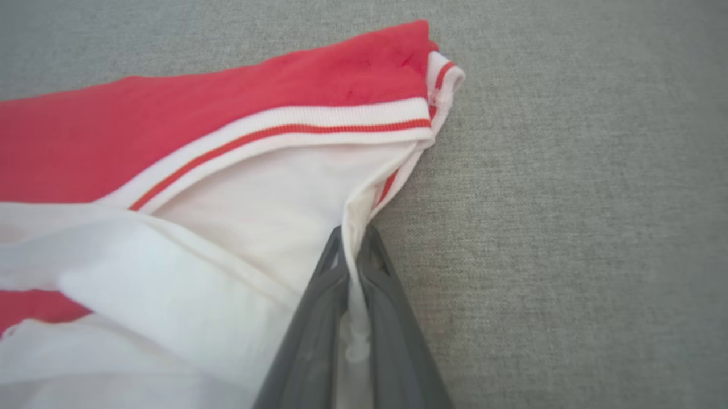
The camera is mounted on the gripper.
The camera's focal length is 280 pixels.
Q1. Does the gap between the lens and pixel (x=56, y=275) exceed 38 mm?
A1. yes

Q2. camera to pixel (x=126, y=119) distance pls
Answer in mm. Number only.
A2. 116

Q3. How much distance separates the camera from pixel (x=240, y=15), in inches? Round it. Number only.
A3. 6

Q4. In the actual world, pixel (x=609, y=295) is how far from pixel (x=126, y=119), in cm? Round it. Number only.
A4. 20

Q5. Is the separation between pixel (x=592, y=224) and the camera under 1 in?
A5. no

